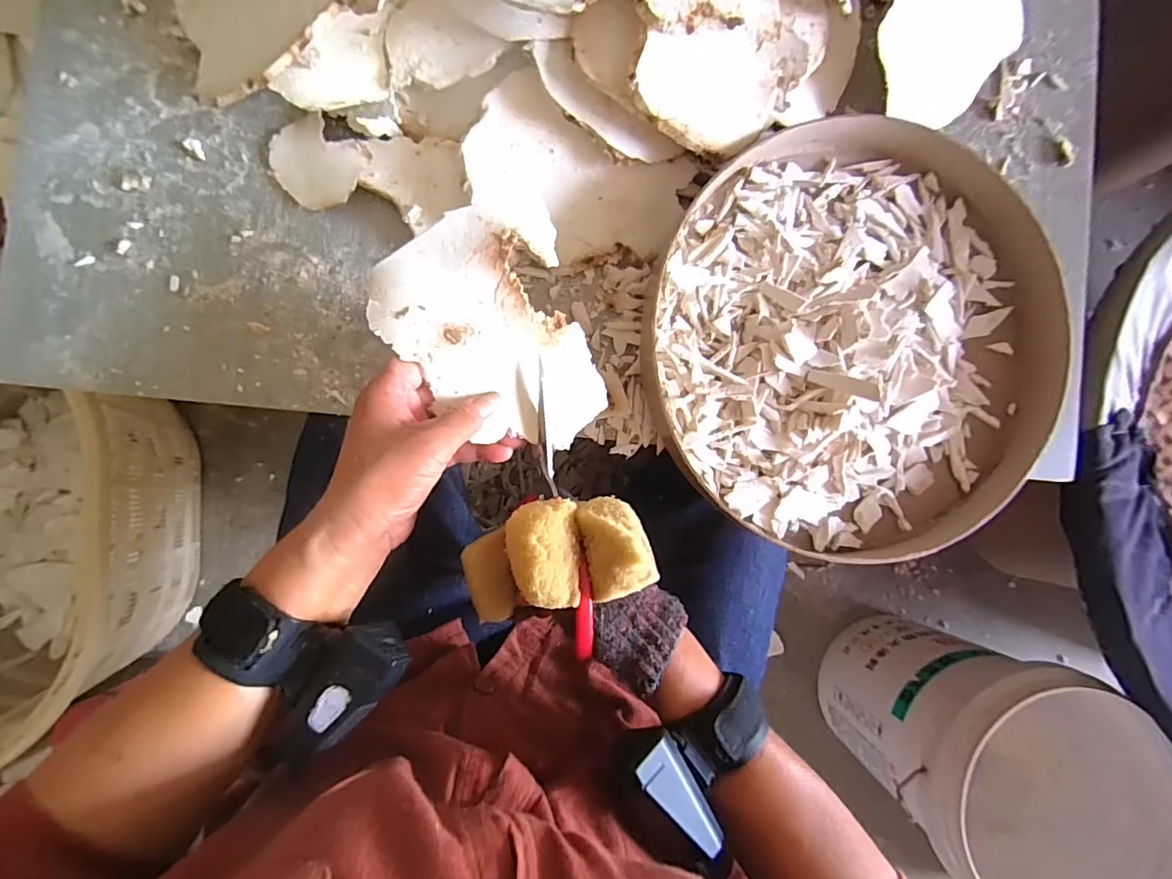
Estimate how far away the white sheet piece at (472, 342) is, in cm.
32.0
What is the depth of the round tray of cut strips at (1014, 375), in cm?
37.2
